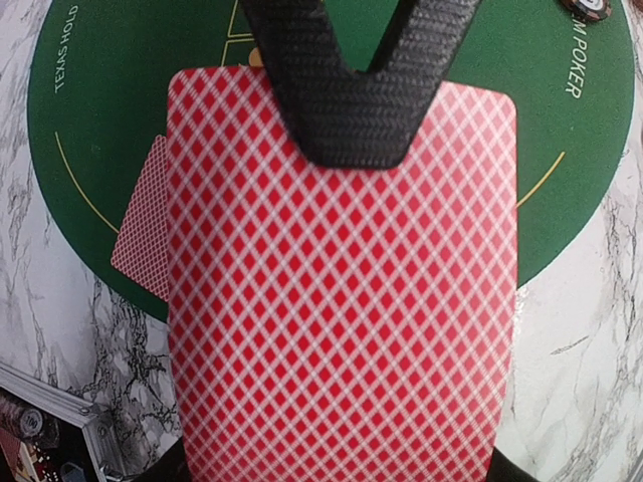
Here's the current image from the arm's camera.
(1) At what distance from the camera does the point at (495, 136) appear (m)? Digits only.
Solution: 0.051
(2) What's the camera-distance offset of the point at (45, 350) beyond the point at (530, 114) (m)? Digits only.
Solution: 0.050
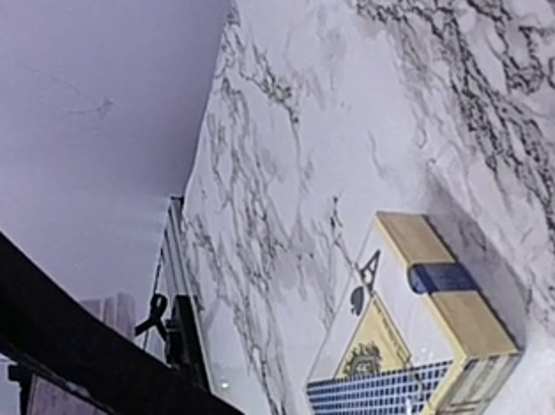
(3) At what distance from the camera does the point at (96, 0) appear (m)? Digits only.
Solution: 0.464
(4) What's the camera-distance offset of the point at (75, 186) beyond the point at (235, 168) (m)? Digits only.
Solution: 0.161
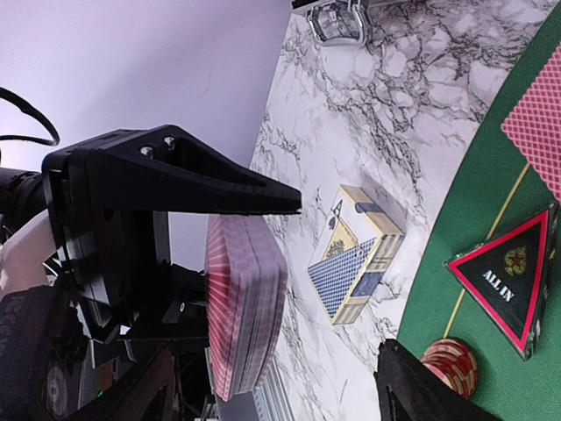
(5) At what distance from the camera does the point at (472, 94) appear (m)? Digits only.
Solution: 0.137
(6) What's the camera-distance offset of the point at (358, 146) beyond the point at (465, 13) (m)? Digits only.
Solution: 0.110
